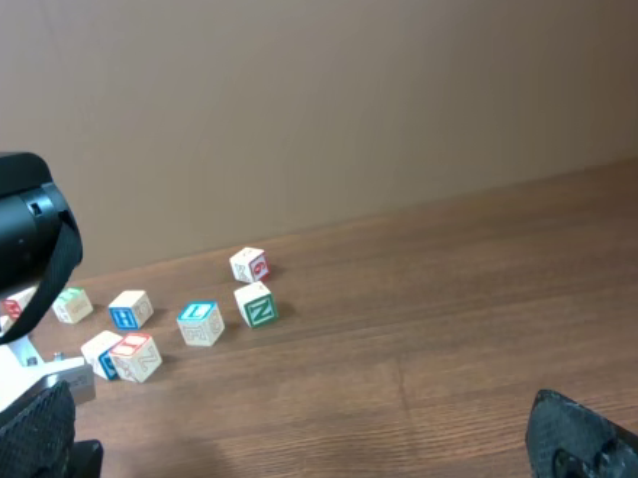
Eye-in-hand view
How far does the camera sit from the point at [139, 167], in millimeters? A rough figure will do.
About 596 mm.
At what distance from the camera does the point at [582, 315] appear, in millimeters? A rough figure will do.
About 382 mm.
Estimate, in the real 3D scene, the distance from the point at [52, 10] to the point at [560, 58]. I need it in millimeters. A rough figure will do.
About 599 mm.
